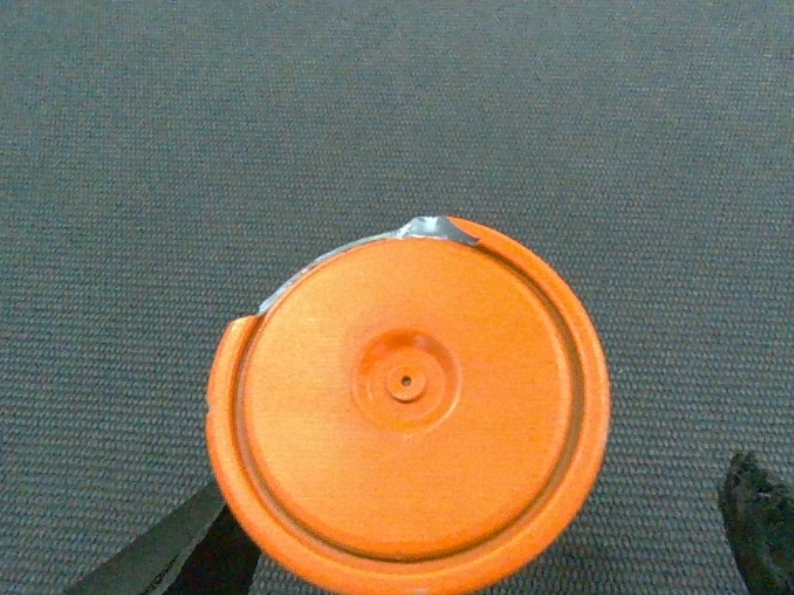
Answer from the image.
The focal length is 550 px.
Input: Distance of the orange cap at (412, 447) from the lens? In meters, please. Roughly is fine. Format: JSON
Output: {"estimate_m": 0.07}
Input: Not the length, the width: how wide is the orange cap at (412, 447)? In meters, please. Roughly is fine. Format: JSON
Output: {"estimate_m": 0.05}
